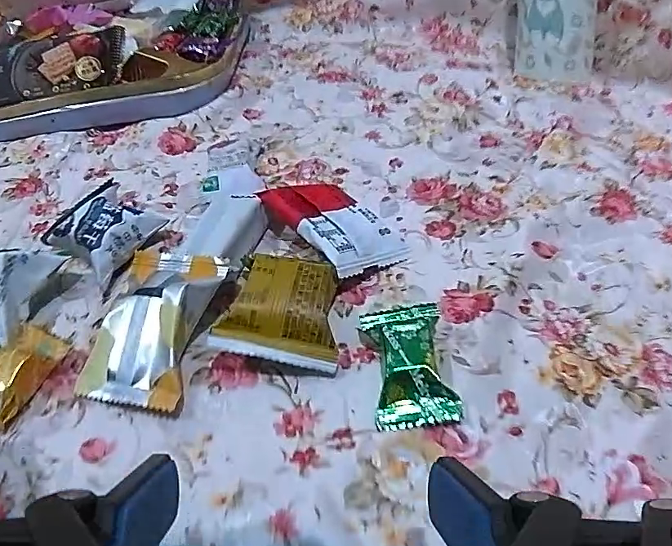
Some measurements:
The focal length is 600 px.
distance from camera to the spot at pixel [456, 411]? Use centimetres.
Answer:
23.4cm
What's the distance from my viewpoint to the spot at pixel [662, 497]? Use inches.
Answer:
7.9in
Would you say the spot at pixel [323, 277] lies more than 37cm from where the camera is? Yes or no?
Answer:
no
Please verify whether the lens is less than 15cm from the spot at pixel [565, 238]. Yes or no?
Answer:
no
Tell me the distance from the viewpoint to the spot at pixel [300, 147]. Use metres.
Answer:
0.384m
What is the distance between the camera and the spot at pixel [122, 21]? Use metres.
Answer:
0.446m
